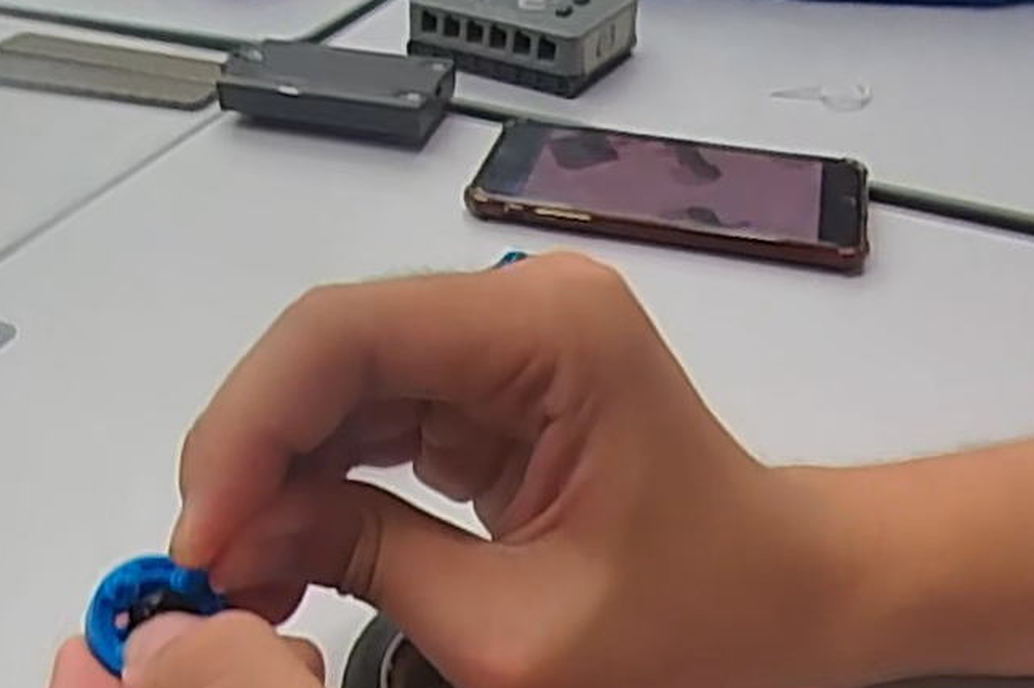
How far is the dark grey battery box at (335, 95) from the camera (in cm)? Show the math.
Edges: (219, 78), (448, 107)
Physical span across the view ≈ 10.9 cm
Span in the image = √((448 - 219)² + (107 - 78)²) = 231 px
Focal length ≈ 1060 px
Distance = focal length · physical span / span in the image = 1060 · 10.9 / 231 = 50.0 cm
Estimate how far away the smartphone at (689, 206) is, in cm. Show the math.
Edges: (477, 170), (868, 225)
Physical span across the view ≈ 16.5 cm
Span in the image = √((868 - 477)² + (225 - 170)²) = 395 px
Distance = focal length · physical span / span in the image = 1060 · 16.5 / 395 = 44.3 cm
